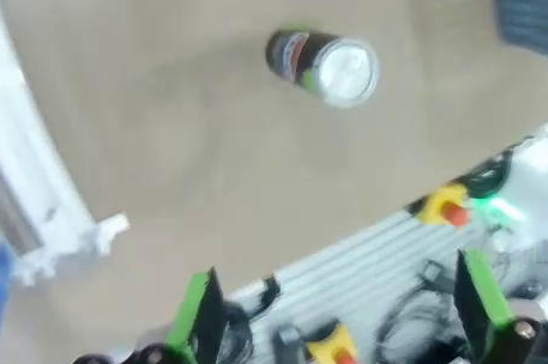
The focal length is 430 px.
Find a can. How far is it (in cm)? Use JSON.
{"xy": [333, 66], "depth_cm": 33.0}
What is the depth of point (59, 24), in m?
0.343
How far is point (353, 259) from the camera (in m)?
0.772
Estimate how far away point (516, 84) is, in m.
0.614
